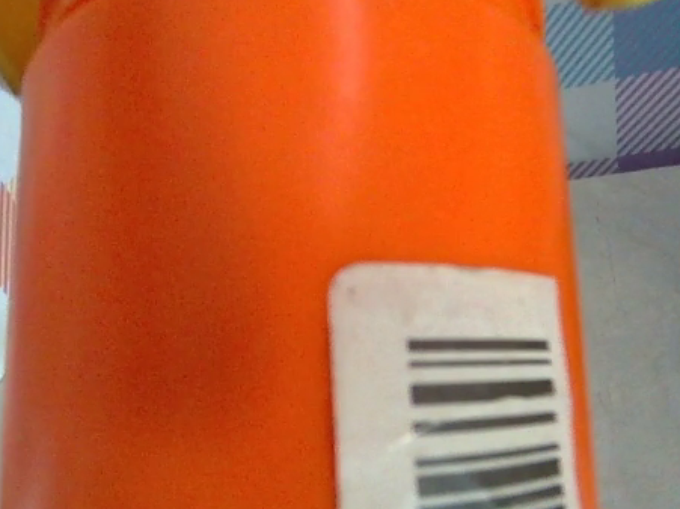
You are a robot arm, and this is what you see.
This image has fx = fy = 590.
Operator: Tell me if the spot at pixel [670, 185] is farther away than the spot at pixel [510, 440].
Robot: Yes.
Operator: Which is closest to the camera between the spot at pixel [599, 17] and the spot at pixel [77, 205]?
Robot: The spot at pixel [77, 205].
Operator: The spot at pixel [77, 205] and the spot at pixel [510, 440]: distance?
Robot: 4.2 cm.
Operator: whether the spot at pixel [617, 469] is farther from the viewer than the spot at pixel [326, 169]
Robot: Yes.
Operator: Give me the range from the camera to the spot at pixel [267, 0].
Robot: 5.0 cm.
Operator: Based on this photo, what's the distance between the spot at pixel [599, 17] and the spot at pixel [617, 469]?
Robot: 45.1 cm.
